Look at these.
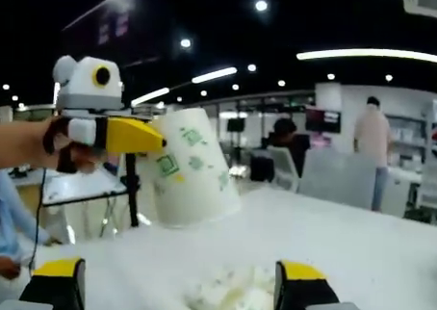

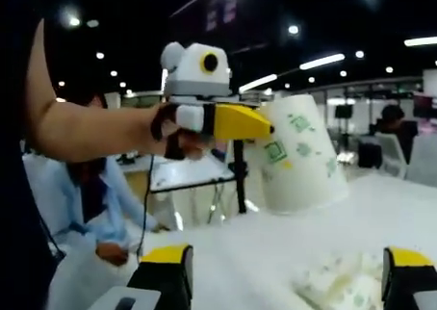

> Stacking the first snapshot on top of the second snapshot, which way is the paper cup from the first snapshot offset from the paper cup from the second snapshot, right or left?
left
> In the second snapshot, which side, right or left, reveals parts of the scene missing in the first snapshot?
left
